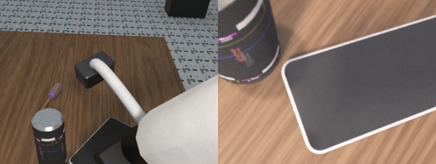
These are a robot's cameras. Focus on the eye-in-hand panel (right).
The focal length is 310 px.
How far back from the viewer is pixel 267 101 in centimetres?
24.3

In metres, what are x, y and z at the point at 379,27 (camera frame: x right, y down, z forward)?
(0.044, -0.046, 0.262)

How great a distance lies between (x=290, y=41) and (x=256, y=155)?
0.299 ft

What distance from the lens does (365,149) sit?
0.241 meters

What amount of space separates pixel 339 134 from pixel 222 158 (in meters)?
0.085

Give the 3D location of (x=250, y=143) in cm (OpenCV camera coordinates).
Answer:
(-5.6, 4.5, 23.6)

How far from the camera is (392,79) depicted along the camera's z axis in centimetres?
24.5

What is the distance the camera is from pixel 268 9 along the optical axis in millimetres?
165

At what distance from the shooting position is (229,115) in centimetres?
23.9

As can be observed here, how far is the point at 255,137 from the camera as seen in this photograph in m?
0.237

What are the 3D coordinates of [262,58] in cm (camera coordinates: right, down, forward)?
(-3.9, -1.4, 19.8)

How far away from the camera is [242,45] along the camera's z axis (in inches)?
6.34

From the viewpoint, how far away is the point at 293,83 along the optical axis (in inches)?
9.41

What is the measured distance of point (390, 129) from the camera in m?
0.246
